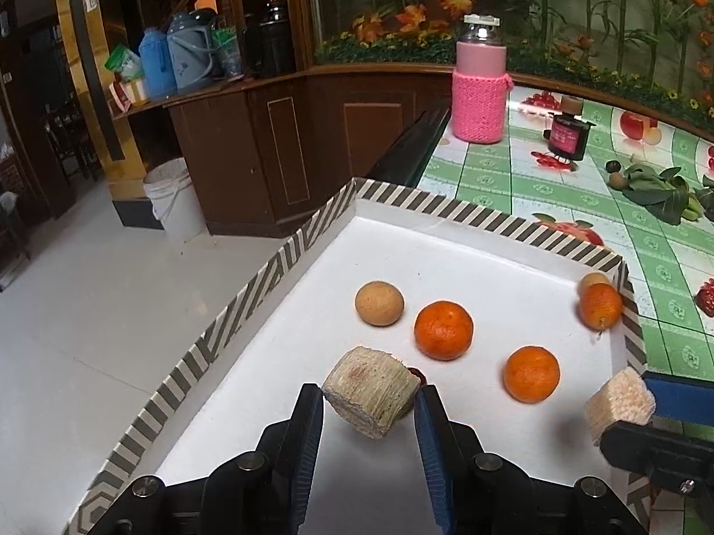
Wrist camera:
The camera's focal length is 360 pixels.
Which is nearer to us in this shot, the pale sugarcane chunk near (369, 388) or the mandarin near (443, 328)?
The pale sugarcane chunk

Tell me the width of the mandarin near (443, 328) in the real world. Give it in cm.
3.2 cm

